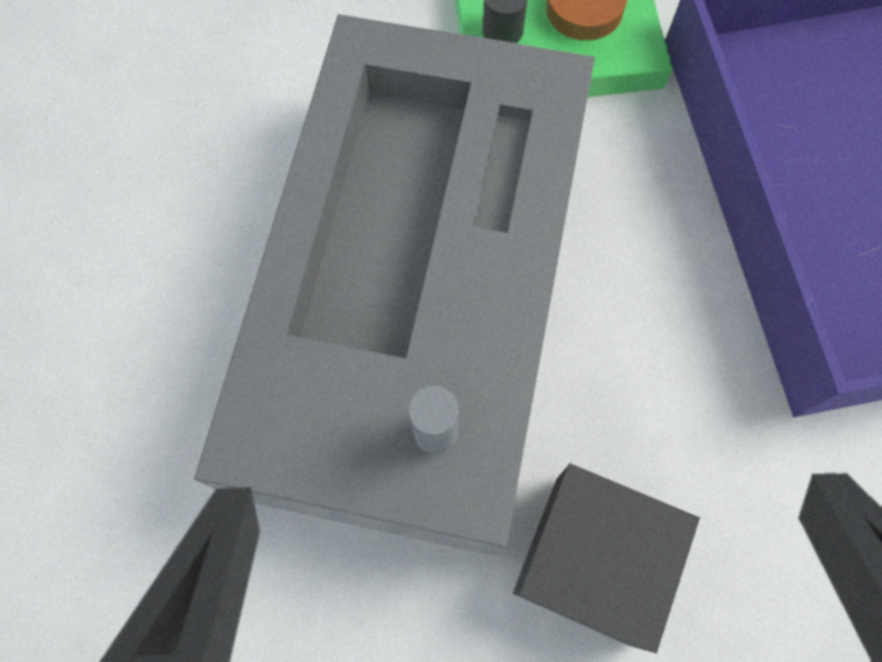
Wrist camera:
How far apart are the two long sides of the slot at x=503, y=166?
1.1 cm

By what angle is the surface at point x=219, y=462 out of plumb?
90 deg

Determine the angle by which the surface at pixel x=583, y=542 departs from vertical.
90 deg

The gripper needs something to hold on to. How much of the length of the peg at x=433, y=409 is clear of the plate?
2.8 cm

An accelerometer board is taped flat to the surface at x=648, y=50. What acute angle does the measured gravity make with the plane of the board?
90 deg

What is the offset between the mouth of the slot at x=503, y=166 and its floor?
0.6 cm

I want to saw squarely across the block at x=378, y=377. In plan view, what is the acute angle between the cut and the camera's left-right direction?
14 deg

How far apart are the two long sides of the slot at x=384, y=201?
3.5 cm

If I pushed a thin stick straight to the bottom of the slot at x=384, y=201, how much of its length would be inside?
1.5 cm

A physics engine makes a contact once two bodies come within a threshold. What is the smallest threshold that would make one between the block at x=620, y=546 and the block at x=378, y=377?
0.9 cm

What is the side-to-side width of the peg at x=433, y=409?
1.2 cm

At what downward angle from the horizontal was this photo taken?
71 deg

